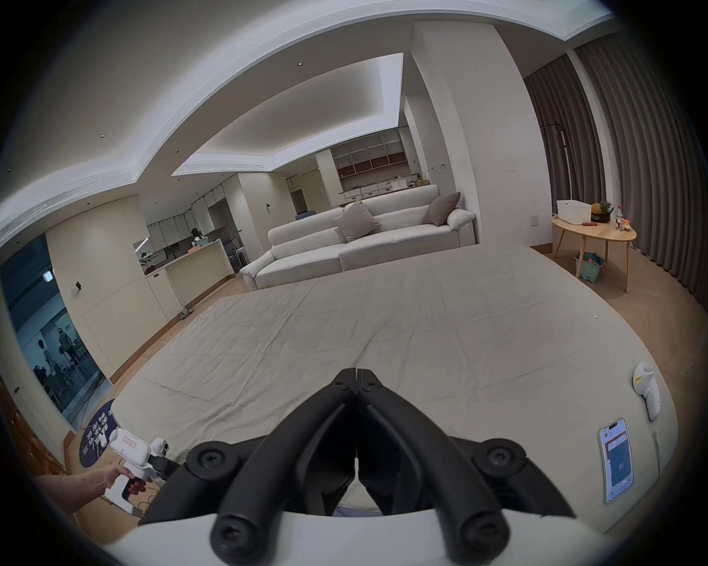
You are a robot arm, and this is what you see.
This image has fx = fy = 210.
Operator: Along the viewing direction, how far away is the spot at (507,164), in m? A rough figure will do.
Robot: Approx. 1.2 m
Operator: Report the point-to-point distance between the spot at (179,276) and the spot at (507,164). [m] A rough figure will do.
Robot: Approx. 5.0 m
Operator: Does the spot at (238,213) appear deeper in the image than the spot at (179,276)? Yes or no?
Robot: Yes
